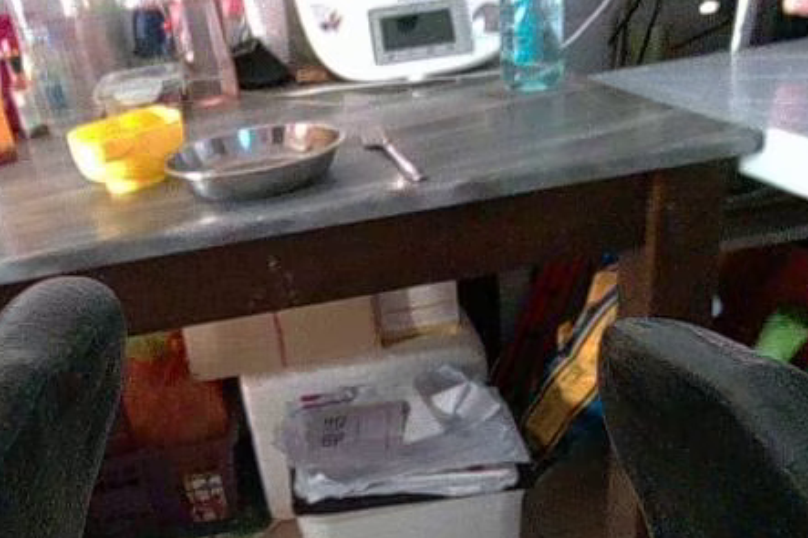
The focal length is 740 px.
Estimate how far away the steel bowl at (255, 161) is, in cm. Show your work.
Real size ≈ 14.7 cm
Edge pixels: (168, 171), (335, 153)
Apparent size = √((335 - 168)² + (171 - 153)²) = 168 px
Distance = focal length × real size / apparent size = 740 × 14.7 / 168 = 64.8 cm
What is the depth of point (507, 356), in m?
1.274
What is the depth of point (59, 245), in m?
0.587
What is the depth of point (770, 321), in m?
1.076
